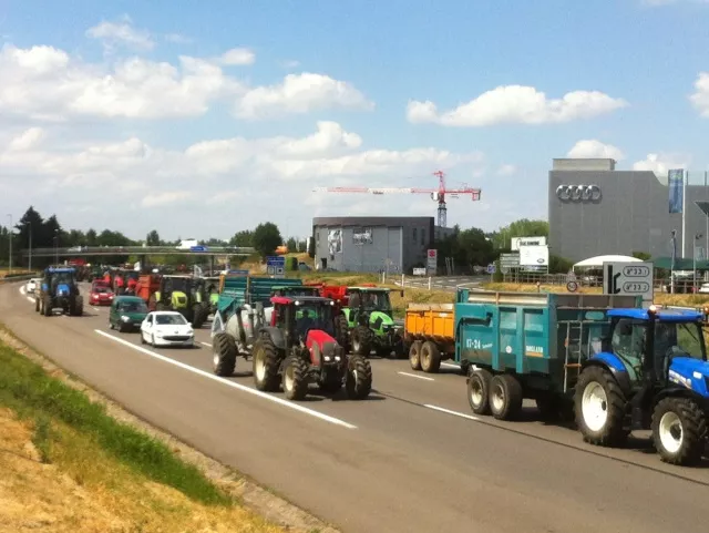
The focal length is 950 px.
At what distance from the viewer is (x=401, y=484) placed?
42.3ft

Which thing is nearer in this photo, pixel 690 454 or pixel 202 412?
pixel 690 454

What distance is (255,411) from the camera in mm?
19938

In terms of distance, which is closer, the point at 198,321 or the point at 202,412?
the point at 202,412

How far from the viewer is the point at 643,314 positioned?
15.2m

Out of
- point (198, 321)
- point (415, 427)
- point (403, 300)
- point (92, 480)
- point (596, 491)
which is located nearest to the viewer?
point (92, 480)

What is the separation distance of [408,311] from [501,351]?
12.5 meters

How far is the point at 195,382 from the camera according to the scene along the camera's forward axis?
25203 mm

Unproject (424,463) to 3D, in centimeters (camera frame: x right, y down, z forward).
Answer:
(106, 297, 1434)

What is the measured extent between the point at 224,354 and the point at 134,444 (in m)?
12.9

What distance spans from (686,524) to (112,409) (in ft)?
41.6

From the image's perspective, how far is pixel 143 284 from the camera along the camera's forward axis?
187ft

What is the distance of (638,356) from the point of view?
15.2 metres

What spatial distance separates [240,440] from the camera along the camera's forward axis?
54.3 ft

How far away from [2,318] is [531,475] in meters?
45.3

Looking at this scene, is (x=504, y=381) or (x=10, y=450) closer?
(x=10, y=450)

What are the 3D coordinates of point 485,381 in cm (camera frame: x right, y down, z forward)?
(269, 236, 1952)

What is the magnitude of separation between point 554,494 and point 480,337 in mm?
7931

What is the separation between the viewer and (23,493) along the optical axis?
875 cm

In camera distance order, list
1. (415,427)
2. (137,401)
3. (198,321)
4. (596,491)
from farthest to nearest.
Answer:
(198,321), (137,401), (415,427), (596,491)

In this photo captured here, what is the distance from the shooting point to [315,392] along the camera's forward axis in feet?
74.8

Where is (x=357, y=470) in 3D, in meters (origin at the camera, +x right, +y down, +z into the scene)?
(0.04, 2.99, 13.95)

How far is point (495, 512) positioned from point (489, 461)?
3.21 meters
